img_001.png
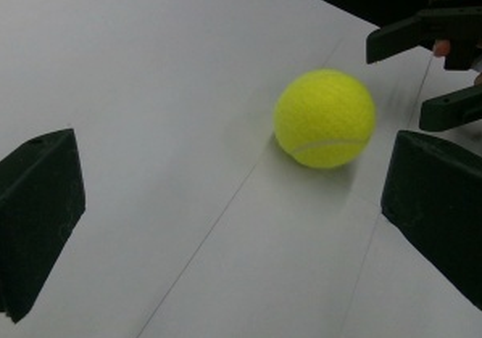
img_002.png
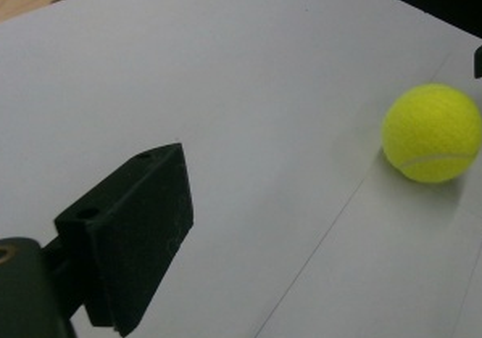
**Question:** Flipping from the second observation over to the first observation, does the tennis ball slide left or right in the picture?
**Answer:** left

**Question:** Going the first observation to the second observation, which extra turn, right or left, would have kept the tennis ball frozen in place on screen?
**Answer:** right

